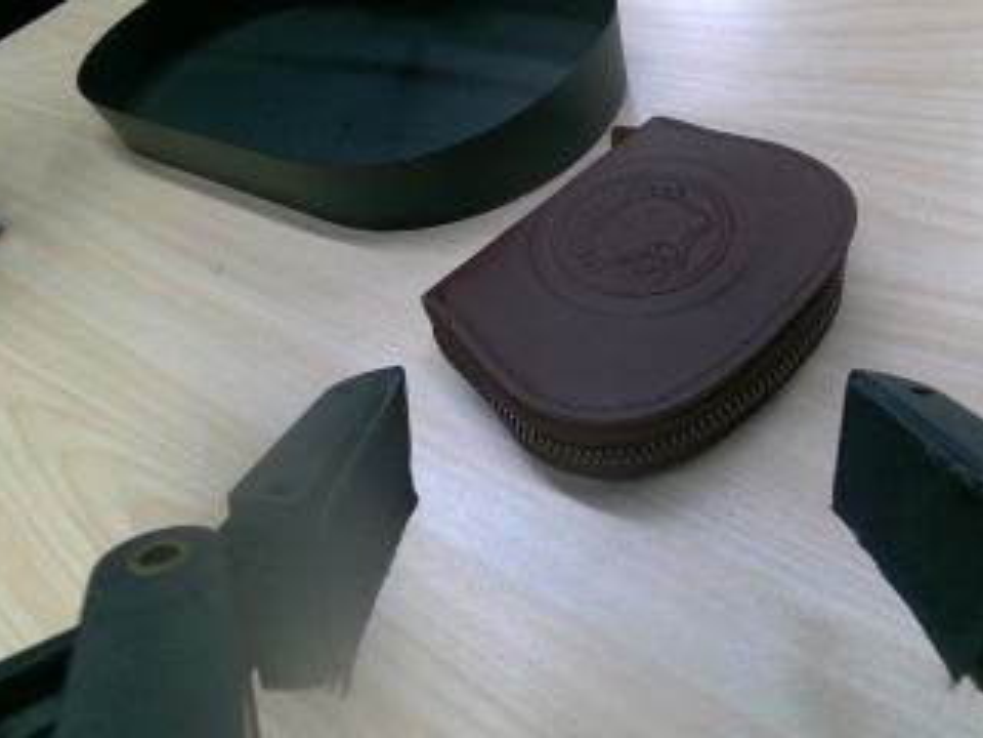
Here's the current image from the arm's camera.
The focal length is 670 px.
Teleop here, how wide is the brown pouch near (634, 315) so I can set the jaws? No need to be exact.
Answer: 11cm.
distance camera the tray near (385, 115)
No need to be exact.
Answer: 29cm.
Depth reading at the brown pouch near (634, 315)? No need to be exact.
Answer: 16cm.
